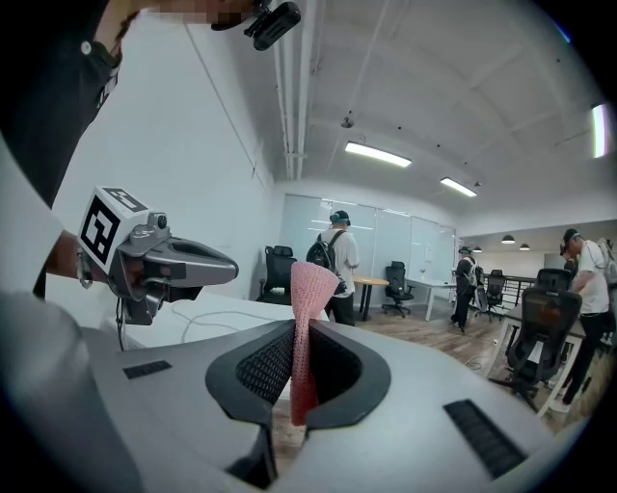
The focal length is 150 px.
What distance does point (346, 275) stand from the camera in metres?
1.460

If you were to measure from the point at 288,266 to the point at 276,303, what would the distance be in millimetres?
789

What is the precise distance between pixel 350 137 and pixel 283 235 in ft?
8.420

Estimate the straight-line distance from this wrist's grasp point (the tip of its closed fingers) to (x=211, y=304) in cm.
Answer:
77.5

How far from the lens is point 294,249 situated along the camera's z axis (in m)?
3.240

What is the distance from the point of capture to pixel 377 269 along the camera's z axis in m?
3.304

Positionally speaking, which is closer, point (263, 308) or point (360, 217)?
point (263, 308)

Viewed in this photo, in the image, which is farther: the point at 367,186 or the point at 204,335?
the point at 367,186

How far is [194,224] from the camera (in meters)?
0.818

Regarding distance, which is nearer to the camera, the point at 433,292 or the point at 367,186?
the point at 433,292

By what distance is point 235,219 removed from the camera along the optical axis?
1479mm

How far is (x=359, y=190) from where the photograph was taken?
336.1cm

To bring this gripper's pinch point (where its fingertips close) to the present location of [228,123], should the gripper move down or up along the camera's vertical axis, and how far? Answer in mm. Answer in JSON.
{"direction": "up", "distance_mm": 1146}

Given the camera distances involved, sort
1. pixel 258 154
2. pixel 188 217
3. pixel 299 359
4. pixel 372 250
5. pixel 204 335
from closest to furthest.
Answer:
pixel 299 359, pixel 204 335, pixel 188 217, pixel 258 154, pixel 372 250

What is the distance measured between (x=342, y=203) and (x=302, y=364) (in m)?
3.534

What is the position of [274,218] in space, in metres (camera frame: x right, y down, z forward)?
(-0.735, -0.669, 3.167)

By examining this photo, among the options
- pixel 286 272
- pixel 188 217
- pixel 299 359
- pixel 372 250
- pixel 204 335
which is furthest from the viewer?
pixel 372 250

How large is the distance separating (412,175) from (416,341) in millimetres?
3902

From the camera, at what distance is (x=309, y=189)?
327.7 cm

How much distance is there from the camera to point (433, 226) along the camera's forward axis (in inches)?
137.82

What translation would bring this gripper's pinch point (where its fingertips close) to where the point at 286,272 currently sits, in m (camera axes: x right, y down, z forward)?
(-0.341, 0.371, 2.332)

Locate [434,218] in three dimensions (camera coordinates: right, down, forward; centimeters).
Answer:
(380.5, -90.0, 351.4)

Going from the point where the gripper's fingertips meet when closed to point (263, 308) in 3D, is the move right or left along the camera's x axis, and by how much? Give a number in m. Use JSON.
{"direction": "left", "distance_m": 0.234}

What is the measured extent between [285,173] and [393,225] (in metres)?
2.982

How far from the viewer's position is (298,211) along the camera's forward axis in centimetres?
327.1

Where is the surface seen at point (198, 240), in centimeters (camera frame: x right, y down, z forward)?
(-75.9, -5.5, 87.7)

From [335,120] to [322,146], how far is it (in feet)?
2.475
